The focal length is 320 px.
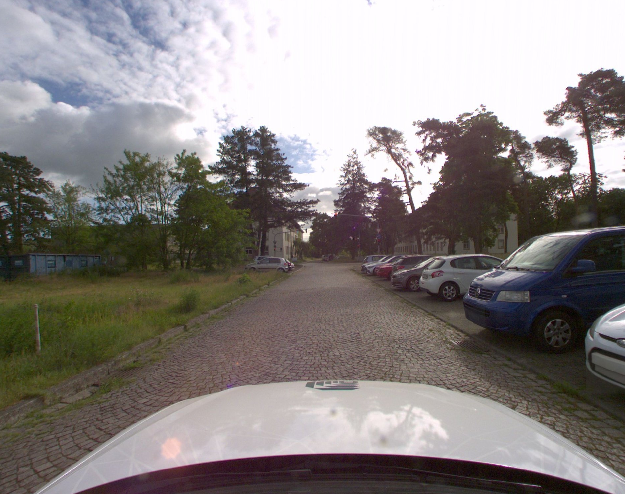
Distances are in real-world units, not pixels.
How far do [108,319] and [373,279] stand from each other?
49.9ft

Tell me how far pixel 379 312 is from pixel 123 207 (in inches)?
1060

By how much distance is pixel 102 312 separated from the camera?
25.0ft

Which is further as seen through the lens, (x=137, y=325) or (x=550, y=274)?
(x=137, y=325)

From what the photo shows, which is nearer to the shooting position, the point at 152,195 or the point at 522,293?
the point at 522,293

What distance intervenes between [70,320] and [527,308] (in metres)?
7.96

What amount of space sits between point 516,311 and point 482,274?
128 centimetres

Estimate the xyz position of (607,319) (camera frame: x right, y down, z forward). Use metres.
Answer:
(3.40, 0.82, 3.50)

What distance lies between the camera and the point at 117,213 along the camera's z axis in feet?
83.1

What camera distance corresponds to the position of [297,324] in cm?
698

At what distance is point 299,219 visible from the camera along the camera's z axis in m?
46.4

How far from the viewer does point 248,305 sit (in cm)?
1062

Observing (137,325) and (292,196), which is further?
(292,196)

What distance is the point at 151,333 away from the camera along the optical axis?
6423 millimetres

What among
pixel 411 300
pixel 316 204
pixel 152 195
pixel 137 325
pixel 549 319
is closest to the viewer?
pixel 549 319

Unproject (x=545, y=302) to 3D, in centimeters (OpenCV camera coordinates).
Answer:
(364, 85, 480)

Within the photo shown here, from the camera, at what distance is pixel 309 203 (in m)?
48.4

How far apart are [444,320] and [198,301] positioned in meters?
6.44

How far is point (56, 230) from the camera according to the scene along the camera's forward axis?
173ft

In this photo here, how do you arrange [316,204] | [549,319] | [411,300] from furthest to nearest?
[316,204] → [411,300] → [549,319]

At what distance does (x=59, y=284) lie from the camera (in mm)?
18155

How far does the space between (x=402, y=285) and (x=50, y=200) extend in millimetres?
59653

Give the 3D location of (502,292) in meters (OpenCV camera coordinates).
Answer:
(3.20, 0.75, 5.21)
